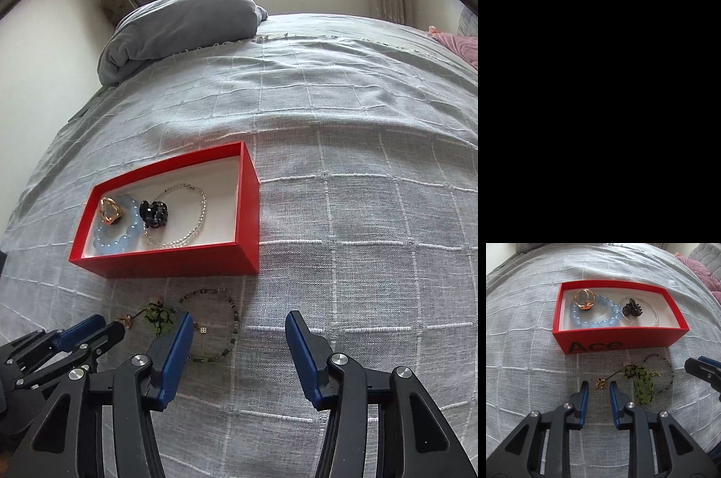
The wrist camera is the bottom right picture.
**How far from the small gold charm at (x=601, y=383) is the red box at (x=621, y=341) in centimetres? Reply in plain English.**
It comes to 6.0 cm.

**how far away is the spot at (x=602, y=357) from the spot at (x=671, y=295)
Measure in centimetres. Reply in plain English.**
Roughly 26.8 cm.

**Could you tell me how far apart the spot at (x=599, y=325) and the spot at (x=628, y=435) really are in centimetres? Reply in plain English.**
I'd say 14.9 cm.

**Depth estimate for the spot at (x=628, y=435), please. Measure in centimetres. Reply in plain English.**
Approximately 12.4 cm.

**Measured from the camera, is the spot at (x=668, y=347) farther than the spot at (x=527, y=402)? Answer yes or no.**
yes

